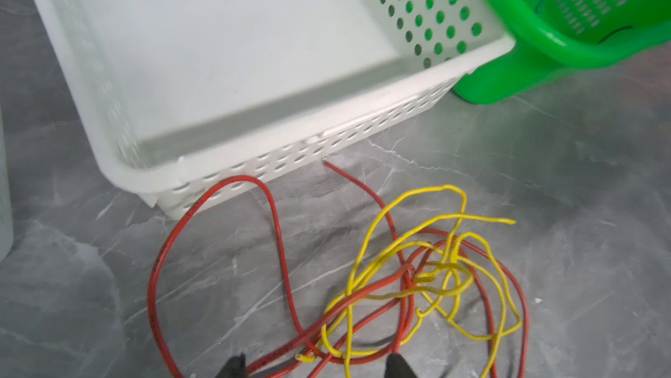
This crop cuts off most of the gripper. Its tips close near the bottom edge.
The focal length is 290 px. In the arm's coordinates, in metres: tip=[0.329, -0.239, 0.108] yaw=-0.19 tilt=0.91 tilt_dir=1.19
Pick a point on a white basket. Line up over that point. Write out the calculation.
White basket: pixel (243, 53)
Going straight down, the gripper lands at: (286, 357)
Error right in the image ~ -0.046 m
Error up in the image ~ 0.210 m
Image right, in the arm's axes = (cos(yaw), sin(yaw)) = (cos(-0.19), sin(-0.19)) = (0.982, -0.189)
Image up, in the arm's axes = (-sin(yaw), cos(yaw)) = (0.189, 0.982)
Move = error right * image right + error up * image up = -0.046 * (0.982, -0.189) + 0.210 * (0.189, 0.982) = (-0.005, 0.215) m
New position = tip + move = (0.329, -0.239) + (-0.005, 0.215) = (0.324, -0.024) m
Length of the move = sqrt((-0.005)**2 + 0.215**2) = 0.215 m
Lined up before the move (within 0.02 m)? 0.215 >= 0.02, so no
